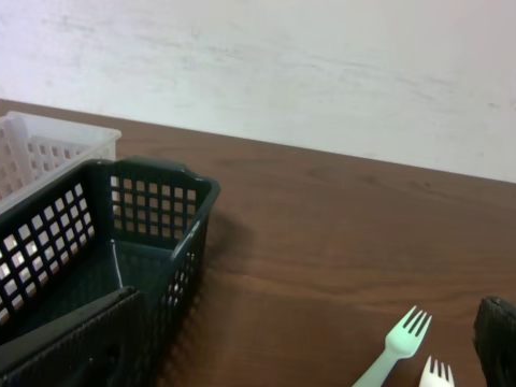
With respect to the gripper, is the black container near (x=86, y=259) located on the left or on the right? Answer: left
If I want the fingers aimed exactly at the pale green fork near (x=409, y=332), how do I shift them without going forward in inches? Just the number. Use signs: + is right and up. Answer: 3.4, -6.4
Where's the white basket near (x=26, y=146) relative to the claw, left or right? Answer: left
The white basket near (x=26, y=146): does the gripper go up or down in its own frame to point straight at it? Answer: down
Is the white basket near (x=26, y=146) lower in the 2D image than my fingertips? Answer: no
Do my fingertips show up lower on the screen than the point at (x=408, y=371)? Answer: no
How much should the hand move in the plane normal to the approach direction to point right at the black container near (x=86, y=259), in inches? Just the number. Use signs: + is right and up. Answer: -8.0, -4.5
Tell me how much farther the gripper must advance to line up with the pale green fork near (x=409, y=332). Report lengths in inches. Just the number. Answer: 5.9
